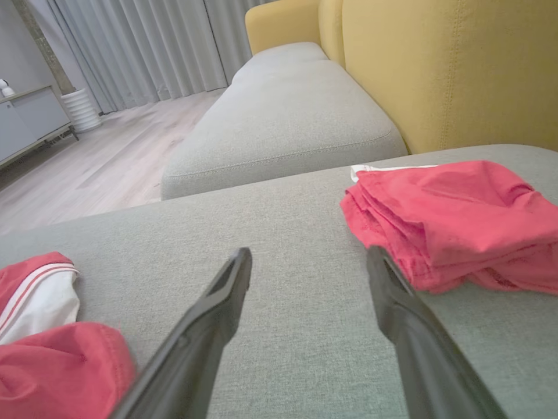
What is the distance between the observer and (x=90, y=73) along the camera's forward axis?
3632 millimetres

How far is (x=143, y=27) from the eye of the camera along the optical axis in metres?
3.374

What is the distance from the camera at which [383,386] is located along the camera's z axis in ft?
0.517

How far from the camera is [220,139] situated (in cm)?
69.0

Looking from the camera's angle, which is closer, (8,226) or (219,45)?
(8,226)

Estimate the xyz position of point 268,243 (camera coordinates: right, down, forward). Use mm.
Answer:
(-10, 34, 284)

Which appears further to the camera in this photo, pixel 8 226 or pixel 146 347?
pixel 8 226

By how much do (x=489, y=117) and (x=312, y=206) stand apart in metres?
0.382

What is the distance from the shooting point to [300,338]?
0.193 m

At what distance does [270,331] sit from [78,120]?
363.0 centimetres

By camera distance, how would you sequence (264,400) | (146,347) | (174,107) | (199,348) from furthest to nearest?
(174,107) > (146,347) > (264,400) > (199,348)

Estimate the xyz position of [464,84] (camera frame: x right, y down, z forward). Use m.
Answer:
(0.303, -0.205, 0.454)

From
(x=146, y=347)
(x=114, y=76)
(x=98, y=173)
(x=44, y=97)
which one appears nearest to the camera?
(x=146, y=347)

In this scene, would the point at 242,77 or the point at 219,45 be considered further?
the point at 219,45

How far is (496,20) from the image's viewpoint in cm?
39.9

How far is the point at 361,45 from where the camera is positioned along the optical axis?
3.237 feet

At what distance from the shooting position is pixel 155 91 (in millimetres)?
3728

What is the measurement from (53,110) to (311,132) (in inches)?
115.68

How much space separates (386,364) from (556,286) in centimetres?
12.8

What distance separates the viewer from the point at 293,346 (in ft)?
0.624

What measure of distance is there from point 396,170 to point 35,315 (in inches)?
13.26

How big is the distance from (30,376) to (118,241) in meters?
0.200

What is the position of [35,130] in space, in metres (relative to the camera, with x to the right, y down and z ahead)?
(-1.930, -0.622, 2.431)
